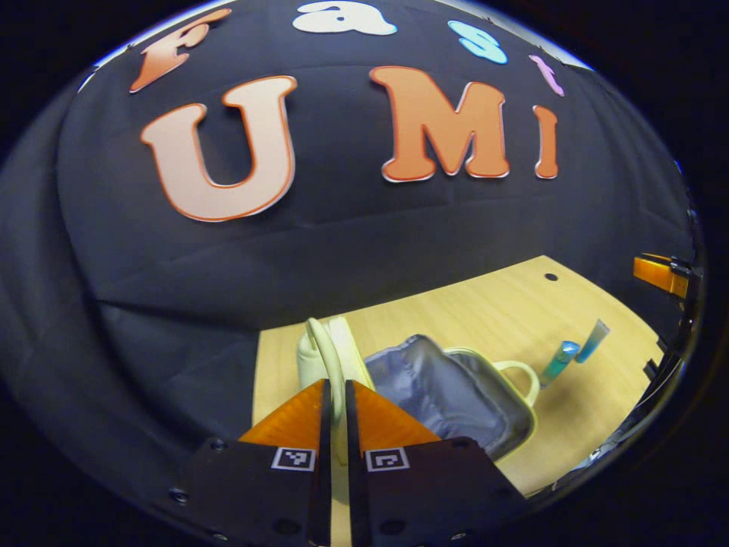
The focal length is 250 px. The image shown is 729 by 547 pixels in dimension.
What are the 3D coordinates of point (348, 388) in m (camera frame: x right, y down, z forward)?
(-0.007, 0.073, 0.122)

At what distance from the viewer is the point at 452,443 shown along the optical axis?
0.06m

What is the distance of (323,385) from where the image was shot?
124 mm

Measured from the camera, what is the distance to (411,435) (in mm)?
78

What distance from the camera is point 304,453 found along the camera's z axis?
0.06 metres

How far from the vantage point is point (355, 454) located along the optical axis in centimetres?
6.4

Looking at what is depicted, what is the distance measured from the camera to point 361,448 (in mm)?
69

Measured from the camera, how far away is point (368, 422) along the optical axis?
9.0 centimetres

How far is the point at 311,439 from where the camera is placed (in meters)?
0.07

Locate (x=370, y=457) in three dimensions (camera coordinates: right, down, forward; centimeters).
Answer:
(0.5, 7.0, 6.0)

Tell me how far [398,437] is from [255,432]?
0.193 ft

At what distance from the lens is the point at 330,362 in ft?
0.44

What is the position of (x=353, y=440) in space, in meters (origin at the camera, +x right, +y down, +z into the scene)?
(-0.002, 0.074, 0.075)
